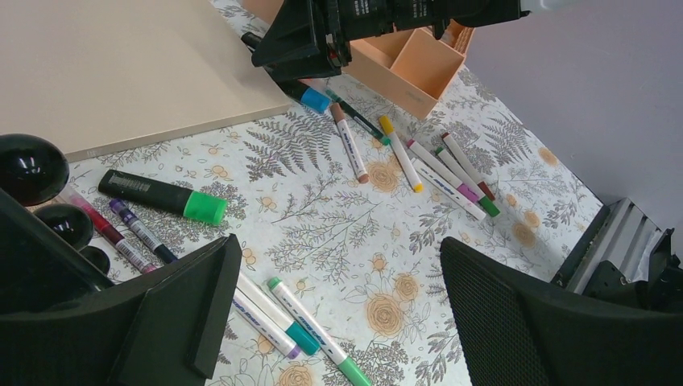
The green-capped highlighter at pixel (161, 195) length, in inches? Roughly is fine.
It's 4 inches long.
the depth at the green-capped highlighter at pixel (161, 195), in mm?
Roughly 304 millimetres from the viewpoint.
